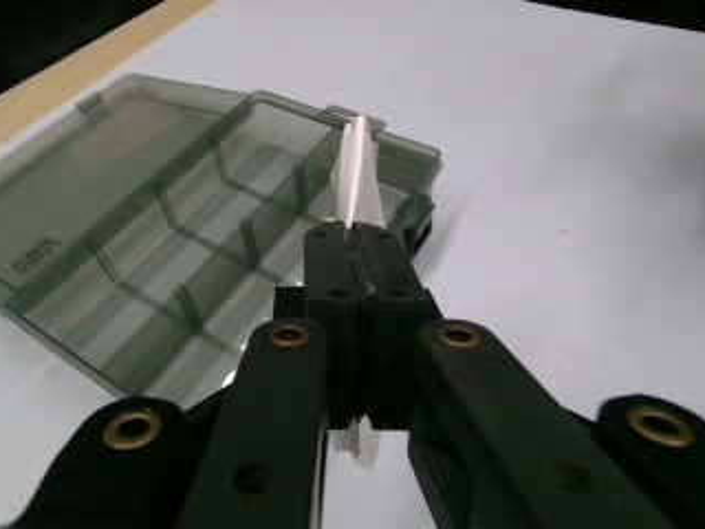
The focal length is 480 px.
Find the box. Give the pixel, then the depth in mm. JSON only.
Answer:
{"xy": [170, 265], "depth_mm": 267}

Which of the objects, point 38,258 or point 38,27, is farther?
point 38,27

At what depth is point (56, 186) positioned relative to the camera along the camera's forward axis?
0.304m

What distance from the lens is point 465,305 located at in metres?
0.258

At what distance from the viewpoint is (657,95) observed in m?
0.376

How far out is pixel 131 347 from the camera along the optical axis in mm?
197

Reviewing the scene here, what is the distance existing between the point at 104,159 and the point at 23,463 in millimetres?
203

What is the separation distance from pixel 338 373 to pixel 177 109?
1.061ft

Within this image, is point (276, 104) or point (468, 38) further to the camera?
point (468, 38)

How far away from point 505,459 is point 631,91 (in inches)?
16.19

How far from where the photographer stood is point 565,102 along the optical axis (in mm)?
371

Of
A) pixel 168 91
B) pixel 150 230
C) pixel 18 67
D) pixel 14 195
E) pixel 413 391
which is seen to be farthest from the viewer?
pixel 18 67

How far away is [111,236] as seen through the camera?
0.250 metres

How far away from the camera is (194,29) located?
1.442 ft

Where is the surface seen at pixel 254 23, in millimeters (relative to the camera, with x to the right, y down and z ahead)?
(-93, -229, 446)

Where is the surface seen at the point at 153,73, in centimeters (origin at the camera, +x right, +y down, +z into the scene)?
(-16.9, -16.1, 39.2)

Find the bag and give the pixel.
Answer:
(358, 184)

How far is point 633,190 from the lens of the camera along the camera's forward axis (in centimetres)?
31.3

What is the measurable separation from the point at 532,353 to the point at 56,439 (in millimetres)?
228
